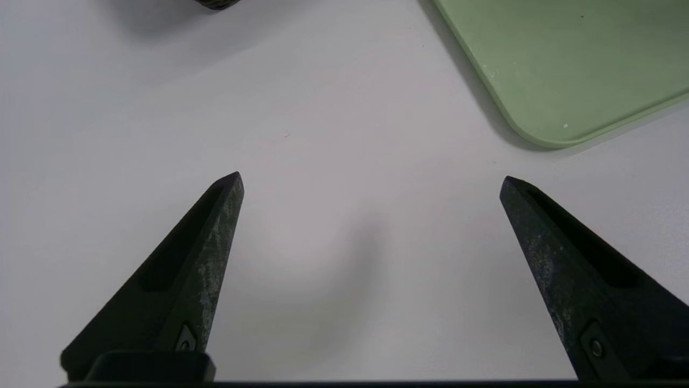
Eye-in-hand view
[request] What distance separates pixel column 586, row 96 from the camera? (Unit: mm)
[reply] 231 mm
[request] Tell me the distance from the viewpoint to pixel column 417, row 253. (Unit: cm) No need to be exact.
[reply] 22 cm
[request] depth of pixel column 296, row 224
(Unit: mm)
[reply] 243 mm
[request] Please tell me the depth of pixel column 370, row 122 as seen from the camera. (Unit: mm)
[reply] 254 mm
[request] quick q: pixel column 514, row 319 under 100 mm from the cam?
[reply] no
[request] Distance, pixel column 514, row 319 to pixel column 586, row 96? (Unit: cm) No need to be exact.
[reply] 16 cm
